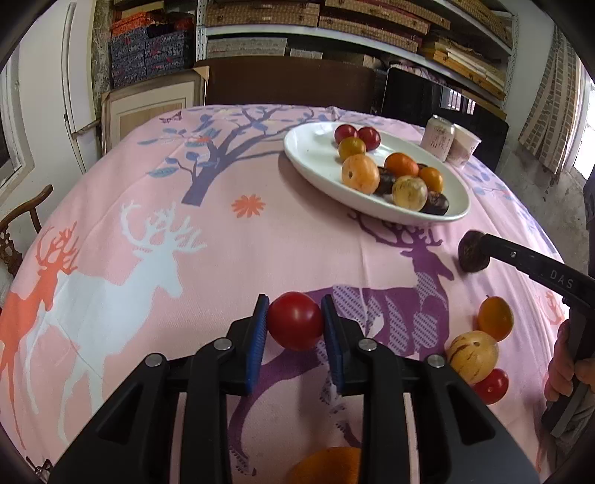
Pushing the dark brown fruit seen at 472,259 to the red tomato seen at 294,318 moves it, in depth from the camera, closer
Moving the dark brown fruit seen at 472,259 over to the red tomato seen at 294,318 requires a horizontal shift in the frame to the left.
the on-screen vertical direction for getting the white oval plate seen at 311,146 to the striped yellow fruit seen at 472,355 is down
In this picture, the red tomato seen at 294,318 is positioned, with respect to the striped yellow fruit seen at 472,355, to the left.
